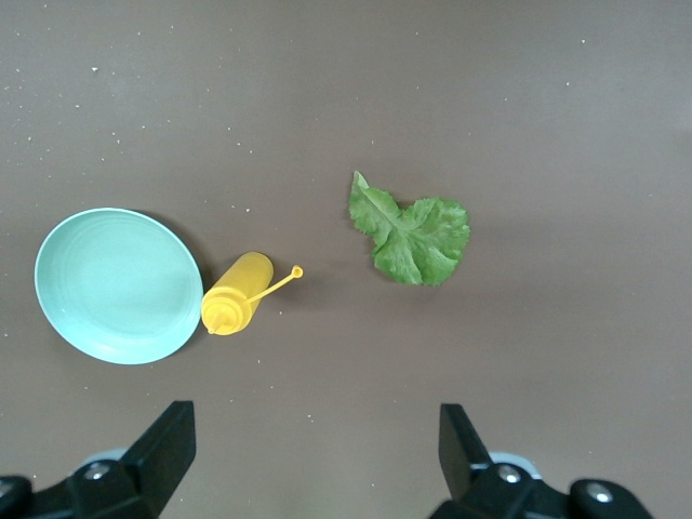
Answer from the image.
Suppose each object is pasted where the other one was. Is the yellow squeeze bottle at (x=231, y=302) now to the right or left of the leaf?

right

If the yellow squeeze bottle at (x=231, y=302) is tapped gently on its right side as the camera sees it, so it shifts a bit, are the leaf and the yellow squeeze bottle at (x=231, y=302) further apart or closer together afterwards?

further apart

